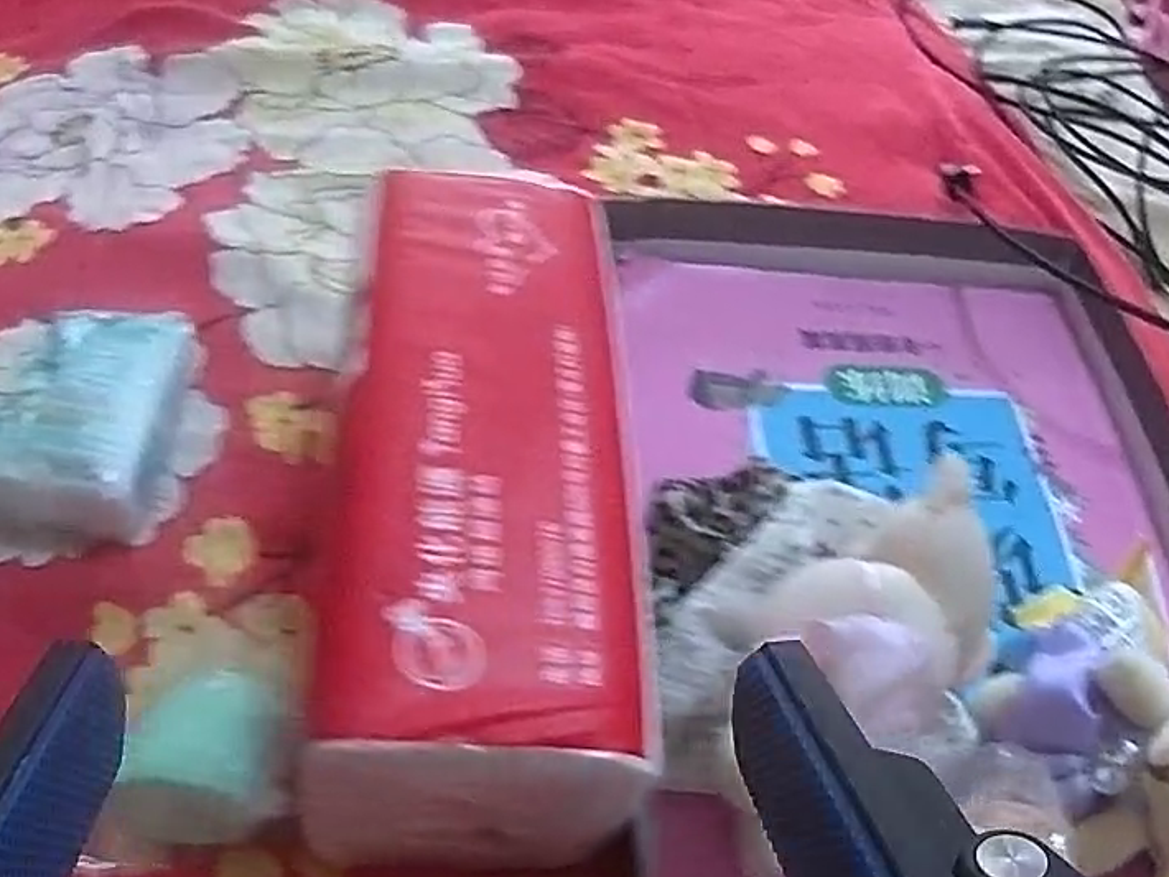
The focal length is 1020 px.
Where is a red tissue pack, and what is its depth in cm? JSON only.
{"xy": [484, 509], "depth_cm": 22.4}
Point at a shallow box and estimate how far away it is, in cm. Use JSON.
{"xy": [1140, 412], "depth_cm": 32.9}
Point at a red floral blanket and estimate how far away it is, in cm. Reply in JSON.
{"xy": [458, 50], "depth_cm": 51.0}
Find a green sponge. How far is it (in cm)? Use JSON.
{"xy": [195, 741], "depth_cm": 23.1}
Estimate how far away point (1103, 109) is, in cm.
53.2
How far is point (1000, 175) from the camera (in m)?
0.460
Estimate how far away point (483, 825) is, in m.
0.218
